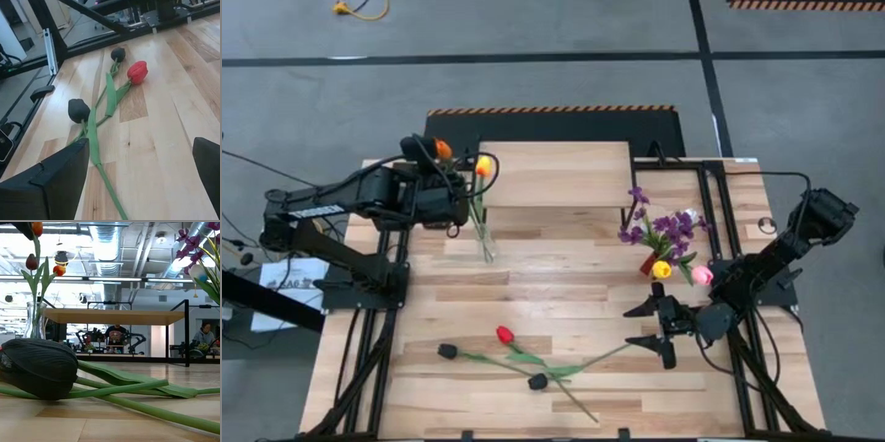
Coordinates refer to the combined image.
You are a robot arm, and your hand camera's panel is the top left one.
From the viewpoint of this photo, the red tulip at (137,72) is 38 centimetres away.
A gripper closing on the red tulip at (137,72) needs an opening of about 4 centimetres.
